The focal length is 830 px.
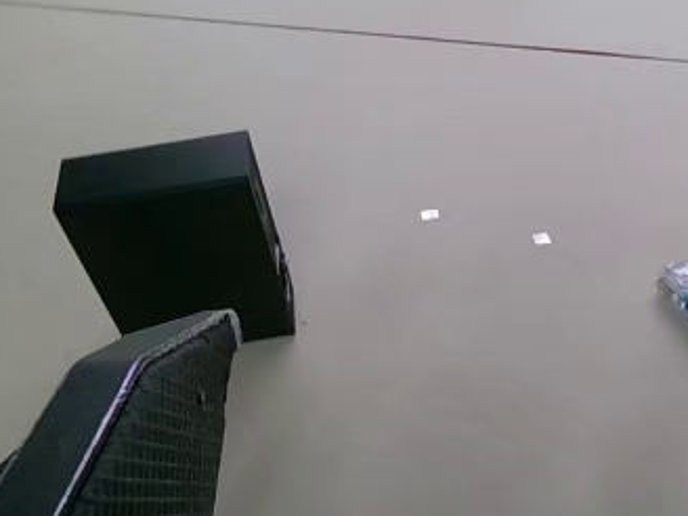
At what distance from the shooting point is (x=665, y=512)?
0.140 m

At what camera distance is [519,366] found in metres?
0.172

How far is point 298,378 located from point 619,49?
0.157m

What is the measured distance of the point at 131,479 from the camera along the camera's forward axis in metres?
0.070

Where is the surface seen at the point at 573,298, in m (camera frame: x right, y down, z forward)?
(0.052, 0.009, 0.182)

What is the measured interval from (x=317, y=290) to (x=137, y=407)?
125 millimetres

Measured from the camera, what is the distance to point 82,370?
0.257 feet

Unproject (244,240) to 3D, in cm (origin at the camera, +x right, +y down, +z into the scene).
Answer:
(-1.9, -0.3, 16.9)

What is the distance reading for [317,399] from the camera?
0.173 meters

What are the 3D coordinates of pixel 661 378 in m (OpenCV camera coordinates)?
(0.065, 0.025, 0.164)

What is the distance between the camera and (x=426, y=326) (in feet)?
0.605

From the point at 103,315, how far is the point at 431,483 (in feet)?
0.292

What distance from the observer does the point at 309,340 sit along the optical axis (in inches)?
7.35

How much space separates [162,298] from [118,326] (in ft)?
0.040

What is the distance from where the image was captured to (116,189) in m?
0.161

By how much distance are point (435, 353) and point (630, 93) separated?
11.5 centimetres

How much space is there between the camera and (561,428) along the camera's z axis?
0.158 m

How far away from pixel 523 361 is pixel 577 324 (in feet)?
0.053
